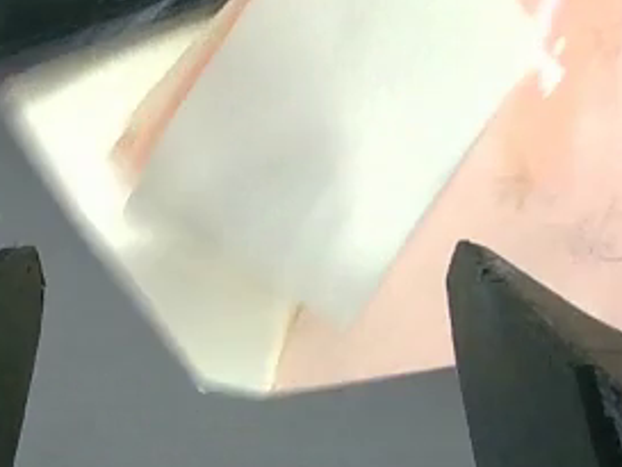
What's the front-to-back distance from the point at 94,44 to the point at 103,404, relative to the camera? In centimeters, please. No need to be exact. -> 28 cm
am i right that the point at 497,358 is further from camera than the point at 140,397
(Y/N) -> N
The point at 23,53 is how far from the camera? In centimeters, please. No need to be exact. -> 16 cm
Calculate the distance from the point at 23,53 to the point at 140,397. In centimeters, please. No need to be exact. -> 29 cm
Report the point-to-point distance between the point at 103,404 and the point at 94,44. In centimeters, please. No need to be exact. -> 31 cm
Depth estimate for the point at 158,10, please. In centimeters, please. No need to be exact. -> 16 cm
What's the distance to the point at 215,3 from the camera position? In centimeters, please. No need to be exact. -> 16 cm
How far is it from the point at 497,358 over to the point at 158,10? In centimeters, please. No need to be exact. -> 9 cm
